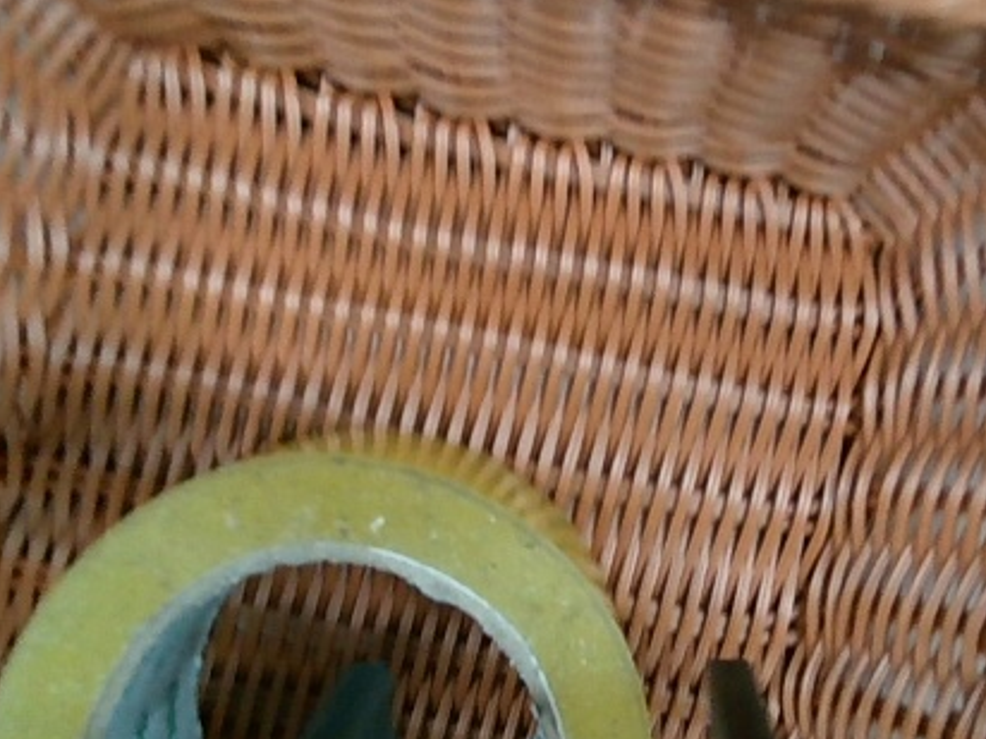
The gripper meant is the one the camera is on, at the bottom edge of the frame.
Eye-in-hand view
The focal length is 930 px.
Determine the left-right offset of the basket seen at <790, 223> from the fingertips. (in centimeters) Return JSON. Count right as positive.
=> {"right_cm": 5.1}
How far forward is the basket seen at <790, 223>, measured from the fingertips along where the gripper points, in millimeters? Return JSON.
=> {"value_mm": 49}
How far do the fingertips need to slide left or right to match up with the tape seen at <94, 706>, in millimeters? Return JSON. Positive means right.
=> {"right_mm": -78}
